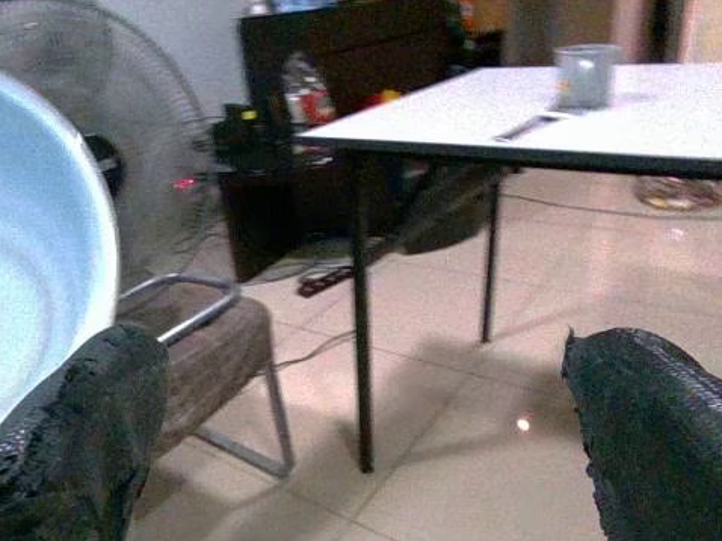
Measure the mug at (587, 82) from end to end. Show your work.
Real size ≈ 8.3 cm
Opposite edges: (587, 44), (587, 108)
Size in the image = 108 - 44 = 64 px
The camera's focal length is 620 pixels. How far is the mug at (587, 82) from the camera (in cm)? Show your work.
Distance from the camera = focal length × real size / size in the image = 620 × 8.3 / 64 = 80.4 cm
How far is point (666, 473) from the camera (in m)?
0.07
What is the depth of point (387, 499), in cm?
108.8
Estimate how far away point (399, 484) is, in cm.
111.5
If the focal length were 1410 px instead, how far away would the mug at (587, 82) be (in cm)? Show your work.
Distance from the camera = focal length × real size / size in the image = 1410 × 8.3 / 64 = 182.9 cm
